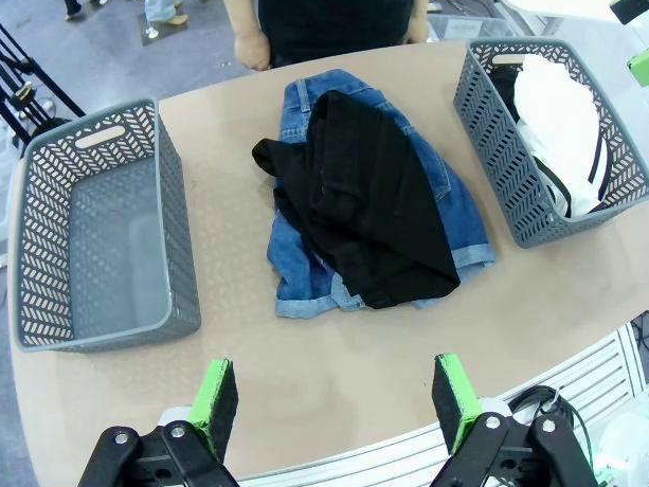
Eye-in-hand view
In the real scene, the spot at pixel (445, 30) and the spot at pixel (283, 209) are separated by 183.1 cm, point to point.
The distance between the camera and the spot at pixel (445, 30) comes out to 175.6 cm.
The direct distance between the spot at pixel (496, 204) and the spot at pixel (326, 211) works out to 27.5 cm.
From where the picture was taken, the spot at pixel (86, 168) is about 51.8 cm away.
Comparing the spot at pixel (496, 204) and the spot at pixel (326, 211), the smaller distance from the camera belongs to the spot at pixel (326, 211).
